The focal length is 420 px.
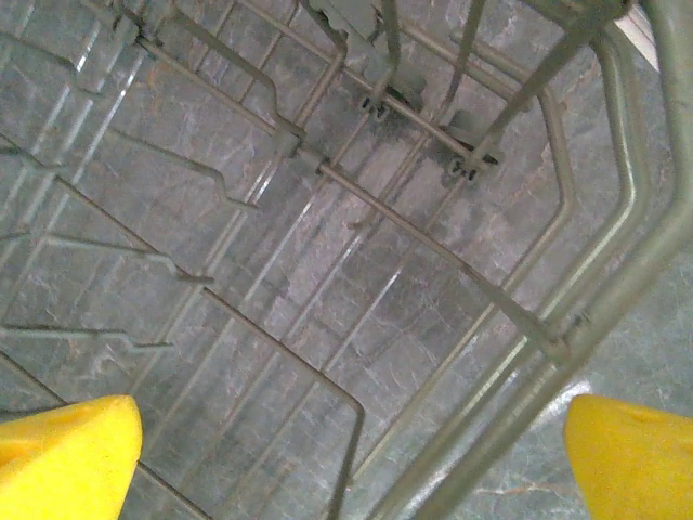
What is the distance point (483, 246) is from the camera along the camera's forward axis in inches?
9.09

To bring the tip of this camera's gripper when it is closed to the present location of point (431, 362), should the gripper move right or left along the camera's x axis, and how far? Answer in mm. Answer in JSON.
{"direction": "right", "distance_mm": 45}

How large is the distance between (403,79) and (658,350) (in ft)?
0.646

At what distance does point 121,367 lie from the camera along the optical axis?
0.273m

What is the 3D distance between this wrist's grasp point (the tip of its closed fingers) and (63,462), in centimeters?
5.4

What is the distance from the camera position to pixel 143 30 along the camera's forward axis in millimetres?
253

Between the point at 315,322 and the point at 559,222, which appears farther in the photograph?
the point at 315,322

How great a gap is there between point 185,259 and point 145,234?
1.21 inches

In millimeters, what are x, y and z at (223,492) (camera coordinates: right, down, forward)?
(-81, 151, 268)

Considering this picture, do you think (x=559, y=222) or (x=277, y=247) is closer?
(x=559, y=222)

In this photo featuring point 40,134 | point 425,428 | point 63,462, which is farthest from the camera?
point 40,134

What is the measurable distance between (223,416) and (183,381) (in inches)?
1.32

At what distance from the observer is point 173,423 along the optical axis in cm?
27.0

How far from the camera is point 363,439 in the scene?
0.822 ft

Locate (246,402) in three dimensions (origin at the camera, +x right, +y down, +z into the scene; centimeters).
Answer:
(-6.5, 9.0, 26.1)

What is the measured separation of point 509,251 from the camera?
0.751 ft

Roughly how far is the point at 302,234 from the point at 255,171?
0.153 ft

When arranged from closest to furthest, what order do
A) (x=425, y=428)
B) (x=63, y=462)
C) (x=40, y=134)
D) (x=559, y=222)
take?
(x=63, y=462) → (x=559, y=222) → (x=425, y=428) → (x=40, y=134)

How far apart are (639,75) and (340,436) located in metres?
0.253

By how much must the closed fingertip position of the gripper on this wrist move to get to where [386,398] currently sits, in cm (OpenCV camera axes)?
(2.0, 4.7, 15.3)

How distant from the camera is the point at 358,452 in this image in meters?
0.252

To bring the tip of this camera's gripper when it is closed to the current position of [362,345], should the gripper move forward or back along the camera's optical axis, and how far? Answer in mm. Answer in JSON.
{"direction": "forward", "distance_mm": 153}

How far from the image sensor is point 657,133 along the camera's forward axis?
213 mm

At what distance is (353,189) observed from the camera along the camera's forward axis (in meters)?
0.238

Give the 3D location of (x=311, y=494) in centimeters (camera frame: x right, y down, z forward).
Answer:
(-2.4, 14.6, 25.9)

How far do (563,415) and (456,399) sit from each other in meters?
0.058

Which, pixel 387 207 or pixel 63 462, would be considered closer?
pixel 63 462
